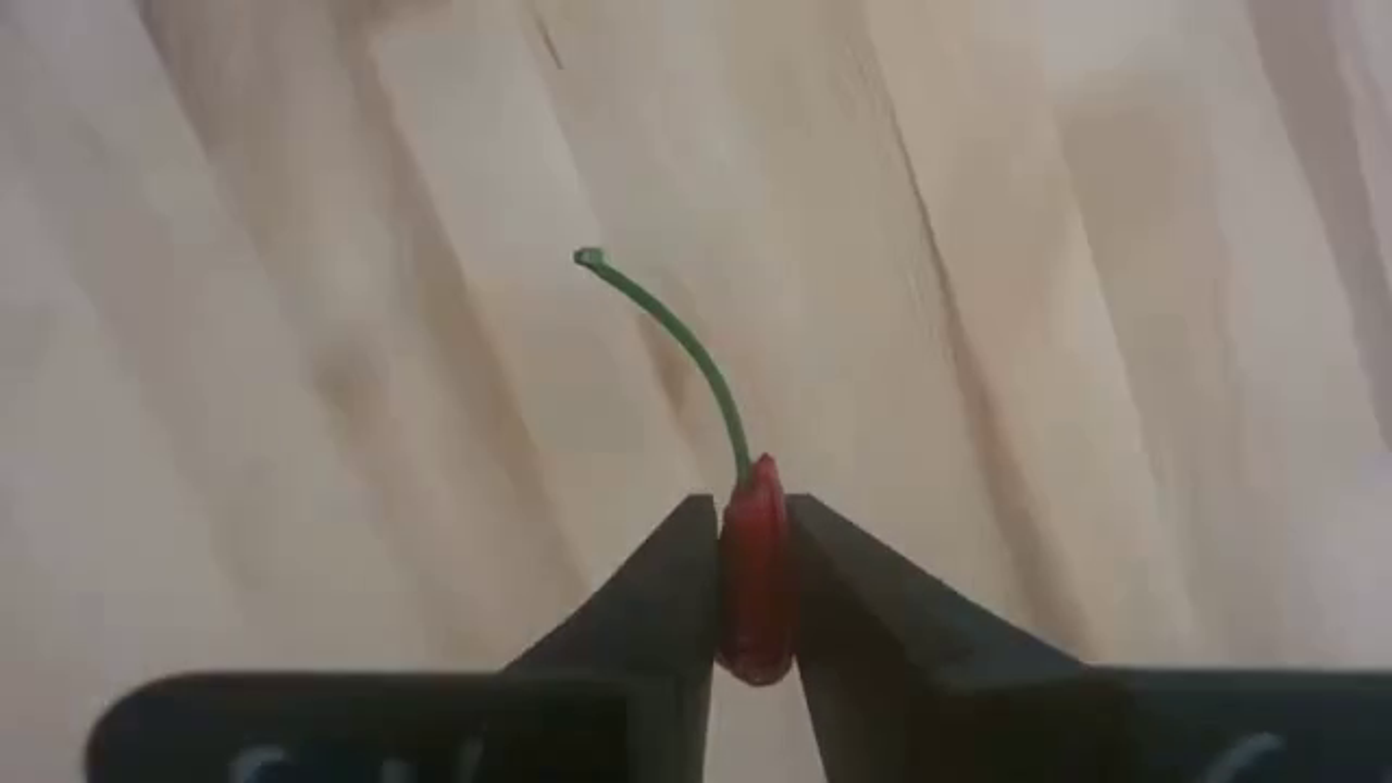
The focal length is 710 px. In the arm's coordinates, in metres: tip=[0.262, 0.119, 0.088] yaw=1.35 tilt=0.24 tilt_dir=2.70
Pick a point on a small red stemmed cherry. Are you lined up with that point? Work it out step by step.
Small red stemmed cherry: at (753, 592)
Spot straight below the gripper: (758, 515)
Offset right in the picture ≈ -0.004 m
Offset up in the picture ≈ -0.006 m
Picture right, in the arm's axes = (cos(yaw), sin(yaw)) = (cos(1.35), sin(1.35)) = (0.219, 0.976)
Picture up, in the arm's axes = (-sin(yaw), cos(yaw)) = (-0.976, 0.219)
Move = offset right · picture right + offset up · picture up = -0.004 · (0.219, 0.976) + (-0.006) · (-0.976, 0.219) = (0.005, -0.005) m
New position = tip + move = (0.262, 0.119) + (0.005, -0.005) = (0.267, 0.114) m
Distance to move = √(0.005² + (-0.005)²) = 0.007 m
Lined up (within 0.02 m)? 0.007 < 0.02, so yes
